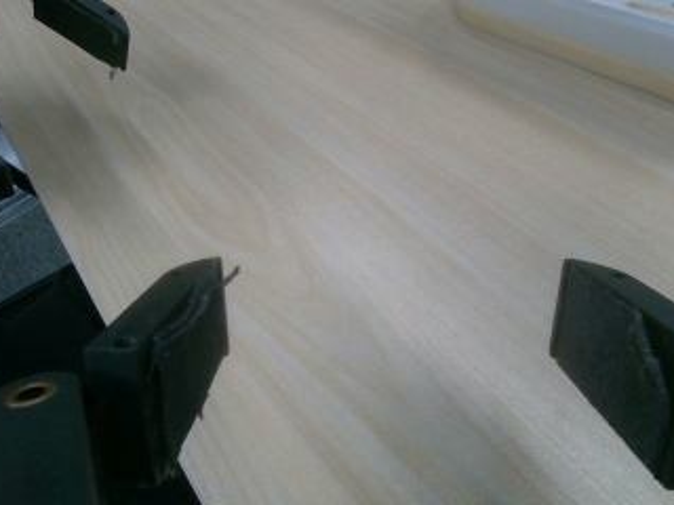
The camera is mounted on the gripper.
Next: depth of the spot at pixel (228, 97) minus depth of the spot at pixel (399, 255). Report lengths in mm. A rough figure will do.

69mm.

Next: depth of the spot at pixel (175, 211) minus depth of the spot at pixel (571, 409). Report lengths in mm. A rough figure will do.

70mm.

Next: depth of the spot at pixel (205, 120) minus depth of the spot at pixel (335, 442). Report lengths in mm. A rough figure will do.

94mm.

